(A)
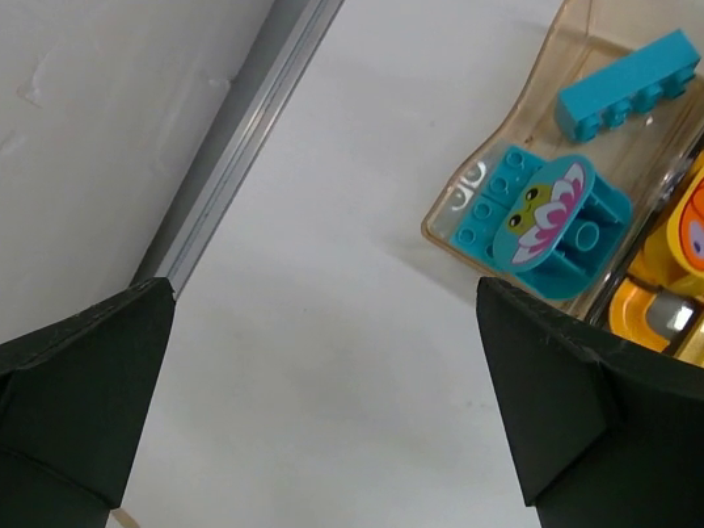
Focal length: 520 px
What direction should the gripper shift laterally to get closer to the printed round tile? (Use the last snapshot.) right
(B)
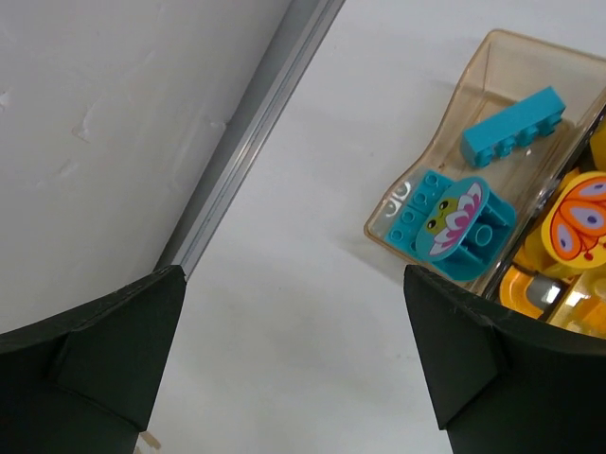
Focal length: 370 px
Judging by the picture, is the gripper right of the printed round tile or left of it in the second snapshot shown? left
